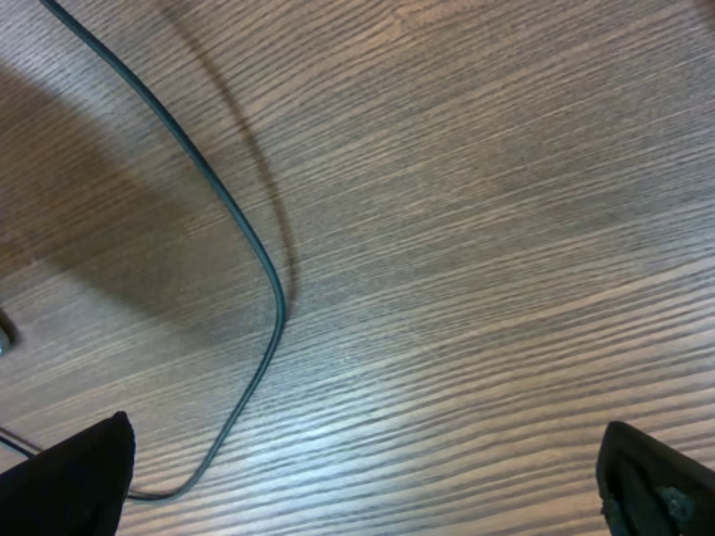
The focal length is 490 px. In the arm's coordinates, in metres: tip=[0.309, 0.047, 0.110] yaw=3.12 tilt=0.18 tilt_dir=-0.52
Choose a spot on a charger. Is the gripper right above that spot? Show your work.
Charger: pixel (253, 235)
Spot straight below the gripper: (412, 254)
Error right in the picture: about -0.071 m
Error up in the picture: about 0.004 m
Picture right, in the arm's axes = (cos(yaw), sin(yaw)) = (cos(3.12), sin(3.12)) = (-1.000, 0.022)
Picture up, in the arm's axes = (-sin(yaw), cos(yaw)) = (-0.022, -1.000)
Move = error right * picture right + error up * picture up = -0.071 * (-1.000, 0.022) + 0.004 * (-0.022, -1.000) = (0.071, -0.006) m
Goal = tip + move = (0.309, 0.047) + (0.071, -0.006) = (0.380, 0.041) m
Length of the move = sqrt(0.071^2 + (-0.006)^2) = 0.071 m
Lined up (within 0.02 m)? 0.071 >= 0.02, so no
